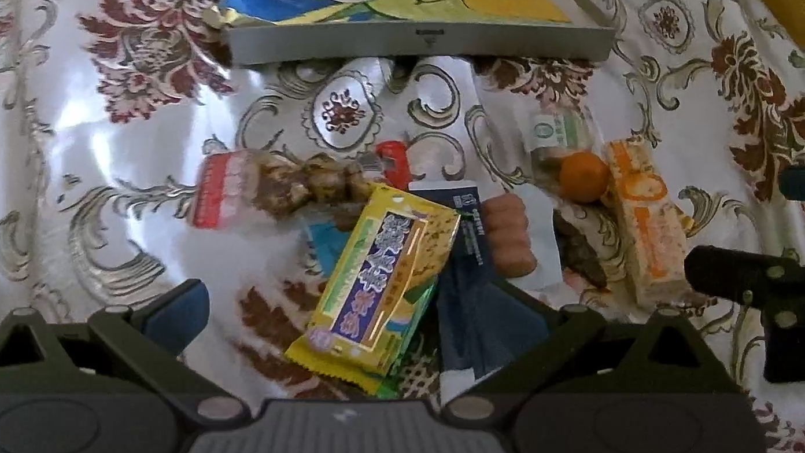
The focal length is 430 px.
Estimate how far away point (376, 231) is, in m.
0.222
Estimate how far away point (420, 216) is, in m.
0.222
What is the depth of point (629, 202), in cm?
22.5
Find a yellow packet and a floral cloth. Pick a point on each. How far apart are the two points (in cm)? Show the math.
Yellow packet: pixel (399, 246), depth ≈ 21.6 cm
Floral cloth: pixel (45, 139), depth ≈ 22.6 cm
Gap across the image ≈ 22.8 cm
Depth gap = 22.6 - 21.6 = 1.0 cm
Straight-line distance = sqrt(gap across the image^2 + depth gap^2) = sqrt(22.8^2 + 1.0^2) = 22.8 cm
